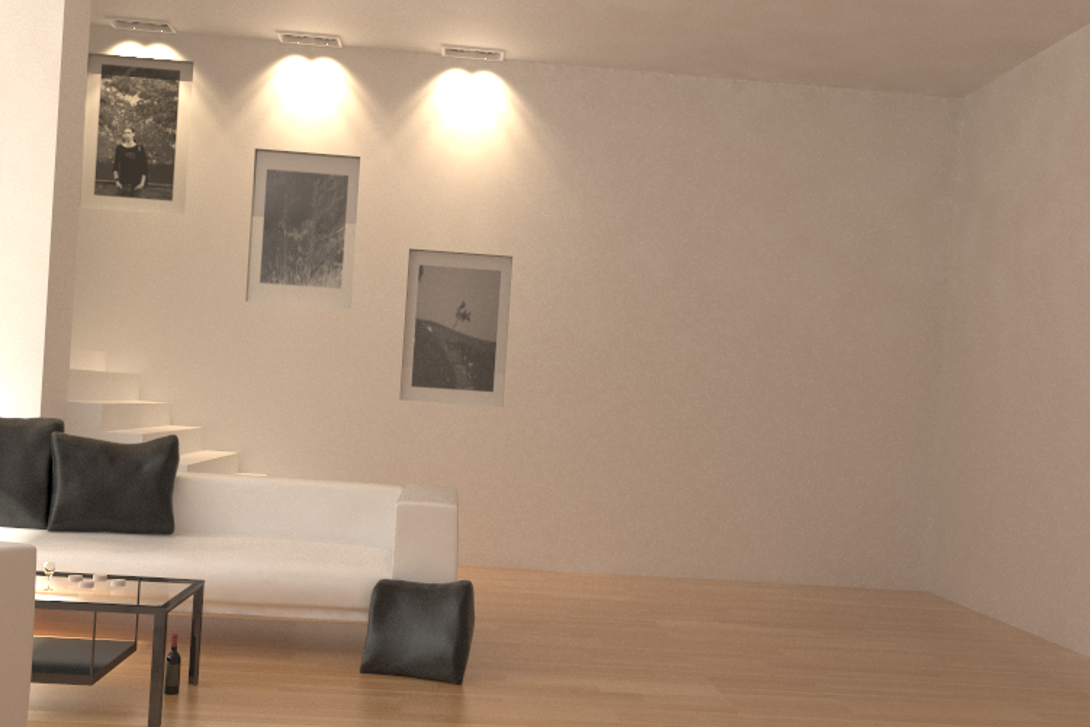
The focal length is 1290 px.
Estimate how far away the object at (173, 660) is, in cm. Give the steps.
Endpoints: (175, 634), (171, 695)
Actual span: about 24.1 cm
Span in the image = sqrt((175 - 171)^2 + (695 - 634)^2) = 61 px
Distance from the camera = focal length * actual span / span in the image = 1290 * 24.1 / 61 = 509.7 cm
